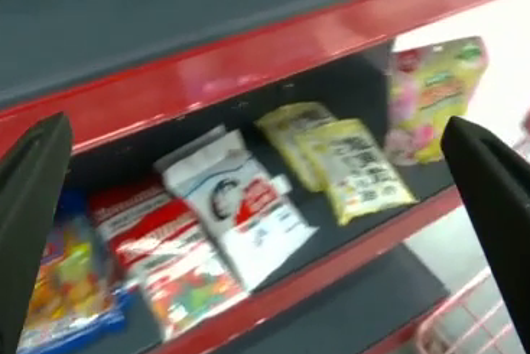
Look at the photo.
Question: From this view, does the red snack bag at (165,253) appear wider than 0.2 m? Reply YES or NO.
Answer: NO

Question: To be horizontally centred in the wrist-camera photo, does the red snack bag at (165,253) need to move right or left?
Answer: right

